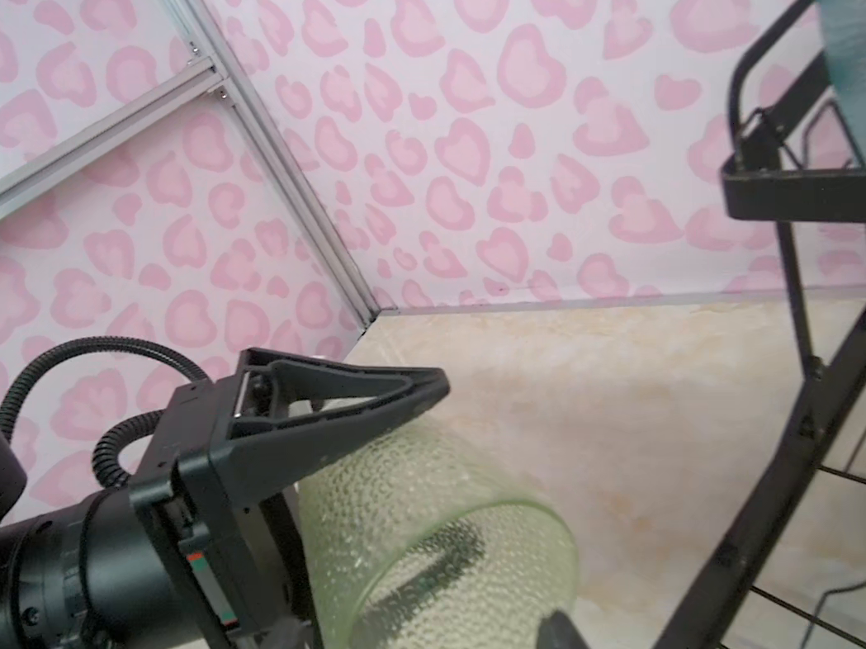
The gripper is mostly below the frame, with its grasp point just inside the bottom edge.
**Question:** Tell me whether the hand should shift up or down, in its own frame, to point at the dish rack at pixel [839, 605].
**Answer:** down

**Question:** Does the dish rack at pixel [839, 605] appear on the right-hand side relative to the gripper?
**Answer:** Yes

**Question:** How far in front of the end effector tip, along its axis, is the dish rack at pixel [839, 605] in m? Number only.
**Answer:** 0.142

